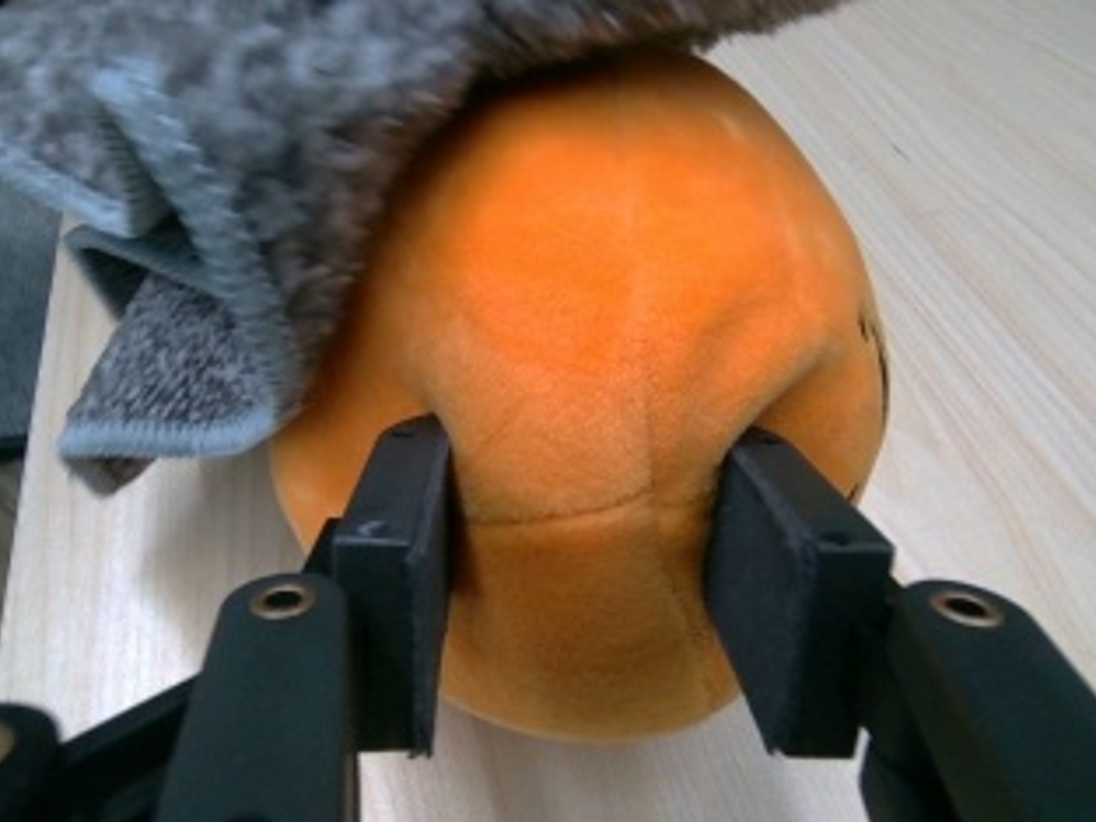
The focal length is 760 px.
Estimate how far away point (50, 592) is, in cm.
18.4
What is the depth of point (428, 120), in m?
0.087
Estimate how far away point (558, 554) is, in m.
0.086
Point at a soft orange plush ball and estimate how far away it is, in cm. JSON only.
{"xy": [600, 278], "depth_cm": 8.3}
